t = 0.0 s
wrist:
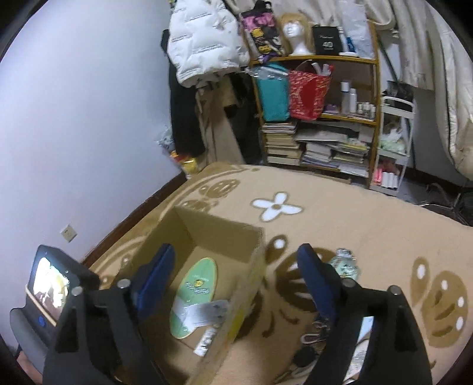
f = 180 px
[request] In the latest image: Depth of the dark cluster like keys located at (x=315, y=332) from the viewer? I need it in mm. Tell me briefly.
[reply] Estimated at 184 mm.
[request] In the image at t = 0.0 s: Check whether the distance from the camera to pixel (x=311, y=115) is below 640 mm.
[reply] no
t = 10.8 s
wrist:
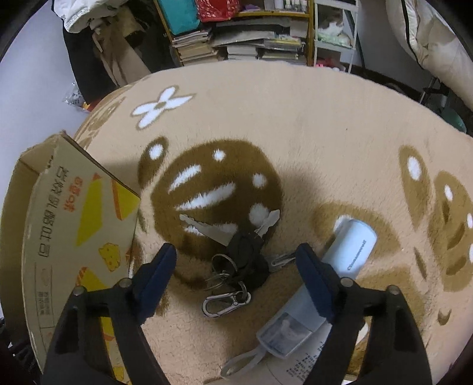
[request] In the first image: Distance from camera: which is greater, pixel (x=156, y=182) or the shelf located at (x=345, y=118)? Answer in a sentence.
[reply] It's pixel (x=156, y=182).
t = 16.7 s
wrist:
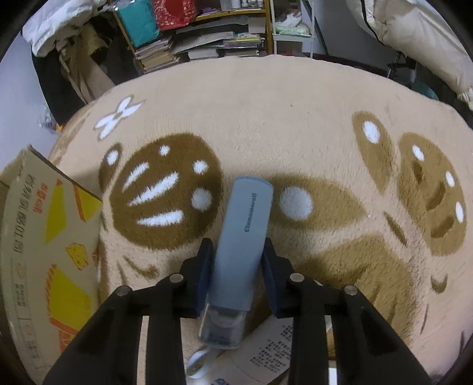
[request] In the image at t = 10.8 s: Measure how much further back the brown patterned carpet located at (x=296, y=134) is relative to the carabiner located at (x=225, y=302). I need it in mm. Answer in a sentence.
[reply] I'd say 49 mm.
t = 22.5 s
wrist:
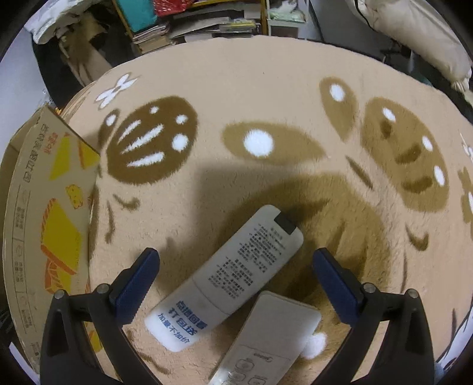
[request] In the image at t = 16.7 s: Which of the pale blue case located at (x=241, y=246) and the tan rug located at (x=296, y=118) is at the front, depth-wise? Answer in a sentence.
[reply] It looks like the pale blue case is nearer.
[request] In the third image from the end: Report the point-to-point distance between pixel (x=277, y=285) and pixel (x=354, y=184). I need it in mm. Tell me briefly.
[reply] Around 110 mm, point to point.
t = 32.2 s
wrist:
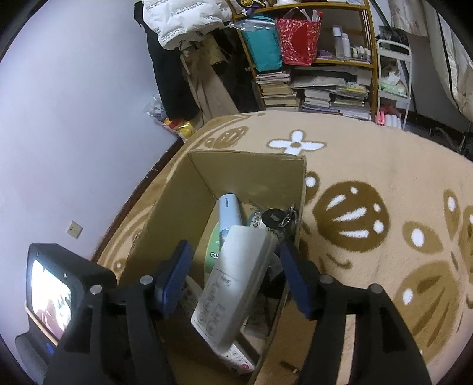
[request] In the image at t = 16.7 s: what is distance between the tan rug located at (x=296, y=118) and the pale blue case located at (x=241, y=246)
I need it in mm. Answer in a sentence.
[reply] It's about 140 mm.
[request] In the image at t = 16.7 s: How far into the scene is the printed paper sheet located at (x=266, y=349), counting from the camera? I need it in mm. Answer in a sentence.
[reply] The camera is 84 mm from the printed paper sheet located at (x=266, y=349).
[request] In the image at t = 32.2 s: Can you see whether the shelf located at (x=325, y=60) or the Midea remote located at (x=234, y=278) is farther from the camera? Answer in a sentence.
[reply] The shelf is the more distant one.
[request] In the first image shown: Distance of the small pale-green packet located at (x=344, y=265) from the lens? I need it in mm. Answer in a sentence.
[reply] The camera is 227 mm from the small pale-green packet located at (x=344, y=265).
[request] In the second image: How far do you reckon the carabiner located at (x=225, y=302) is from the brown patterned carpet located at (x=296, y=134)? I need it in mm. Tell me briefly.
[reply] 167 mm
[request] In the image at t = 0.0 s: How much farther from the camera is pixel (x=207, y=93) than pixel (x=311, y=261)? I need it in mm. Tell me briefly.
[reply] Something like 823 mm.
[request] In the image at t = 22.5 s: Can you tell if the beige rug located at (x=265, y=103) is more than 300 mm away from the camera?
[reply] no
